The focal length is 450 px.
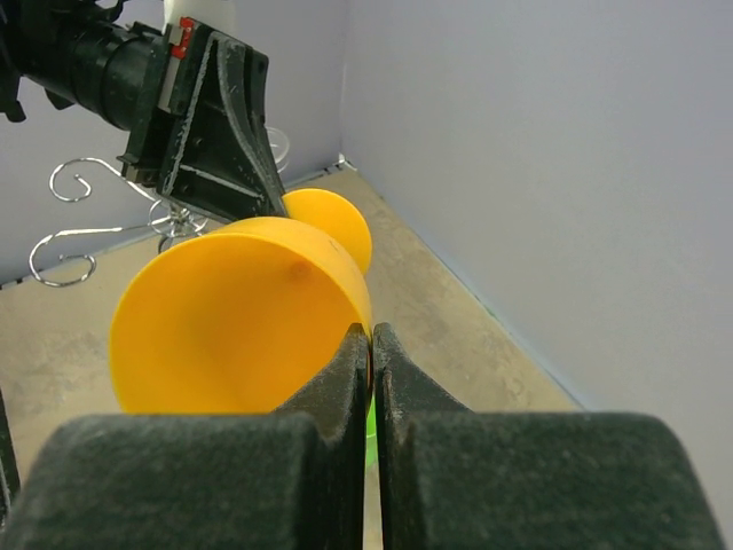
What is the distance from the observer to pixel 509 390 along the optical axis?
70.7 cm

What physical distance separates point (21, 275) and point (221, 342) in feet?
2.687

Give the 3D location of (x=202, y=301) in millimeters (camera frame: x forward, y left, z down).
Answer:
(167, 64, 8)

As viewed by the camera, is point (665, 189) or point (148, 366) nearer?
point (148, 366)

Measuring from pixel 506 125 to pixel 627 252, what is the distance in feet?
0.767

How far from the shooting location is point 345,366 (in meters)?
0.106

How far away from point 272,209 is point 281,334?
0.115 meters

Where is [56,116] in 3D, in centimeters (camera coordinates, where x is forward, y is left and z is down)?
(63.9, 45.8, -23.7)

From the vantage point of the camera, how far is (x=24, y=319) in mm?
701

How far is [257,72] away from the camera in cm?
27.5

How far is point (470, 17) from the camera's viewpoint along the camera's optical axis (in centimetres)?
60.1

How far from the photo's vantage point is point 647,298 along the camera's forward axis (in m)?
0.551

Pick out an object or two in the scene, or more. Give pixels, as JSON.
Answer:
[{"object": "wine glass", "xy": [229, 321]}]

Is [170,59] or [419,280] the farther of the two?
[419,280]

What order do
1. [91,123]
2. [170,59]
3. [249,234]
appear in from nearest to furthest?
[249,234] < [170,59] < [91,123]

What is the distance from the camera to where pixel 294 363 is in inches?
7.19

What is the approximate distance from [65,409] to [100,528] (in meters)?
0.741

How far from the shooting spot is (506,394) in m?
0.701
